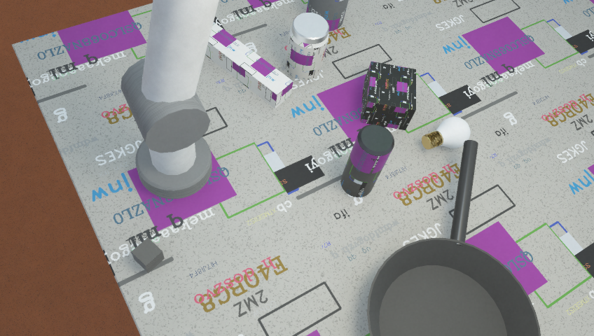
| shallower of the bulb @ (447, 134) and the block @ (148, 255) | block |
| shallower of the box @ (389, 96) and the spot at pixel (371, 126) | spot at pixel (371, 126) |
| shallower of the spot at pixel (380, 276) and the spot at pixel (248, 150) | spot at pixel (380, 276) |
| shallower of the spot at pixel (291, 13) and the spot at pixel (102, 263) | spot at pixel (291, 13) |
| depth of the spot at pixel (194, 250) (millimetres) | 751 |
